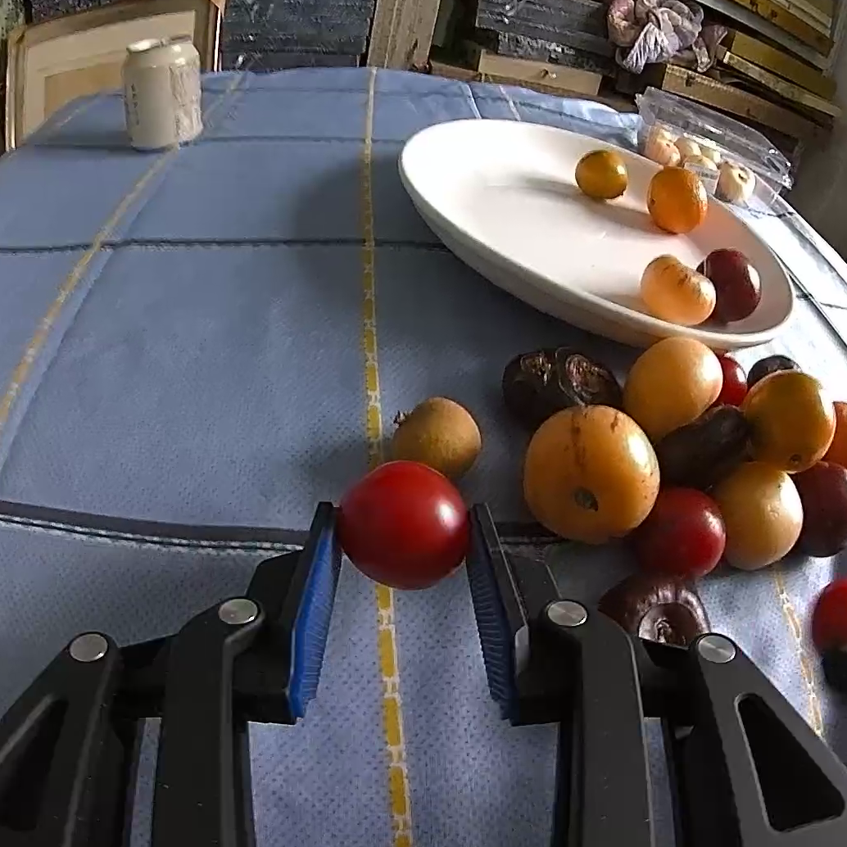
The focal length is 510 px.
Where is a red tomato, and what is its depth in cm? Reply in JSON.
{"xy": [403, 525], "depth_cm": 10.8}
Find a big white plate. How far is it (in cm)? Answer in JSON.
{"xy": [507, 216], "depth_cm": 29.3}
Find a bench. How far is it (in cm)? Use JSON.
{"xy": [155, 323], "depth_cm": 20.6}
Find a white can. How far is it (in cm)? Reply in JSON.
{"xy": [161, 92], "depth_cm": 30.2}
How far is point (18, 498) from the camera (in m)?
0.140
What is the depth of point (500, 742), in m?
0.113
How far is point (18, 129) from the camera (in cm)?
94.5
